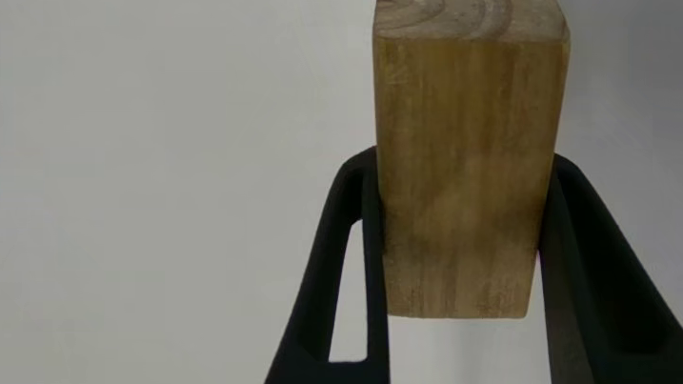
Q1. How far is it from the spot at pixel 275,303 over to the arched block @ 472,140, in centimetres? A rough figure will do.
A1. The direct distance between the spot at pixel 275,303 and the arched block @ 472,140 works out to 15 centimetres.

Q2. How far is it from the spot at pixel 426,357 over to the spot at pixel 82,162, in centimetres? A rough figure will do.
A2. The direct distance between the spot at pixel 426,357 and the spot at pixel 82,162 works out to 14 centimetres.

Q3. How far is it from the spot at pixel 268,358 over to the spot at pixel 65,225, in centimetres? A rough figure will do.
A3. The direct distance between the spot at pixel 268,358 and the spot at pixel 65,225 works out to 9 centimetres.

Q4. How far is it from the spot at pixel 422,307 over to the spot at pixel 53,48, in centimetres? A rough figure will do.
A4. The direct distance between the spot at pixel 422,307 and the spot at pixel 53,48 works out to 15 centimetres.

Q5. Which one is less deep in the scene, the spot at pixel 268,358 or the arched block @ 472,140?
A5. Comparing the spot at pixel 268,358 with the arched block @ 472,140, the nearer to the camera is the arched block @ 472,140.

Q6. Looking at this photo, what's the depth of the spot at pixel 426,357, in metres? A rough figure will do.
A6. The spot at pixel 426,357 lies at roughly 0.23 metres from the camera.

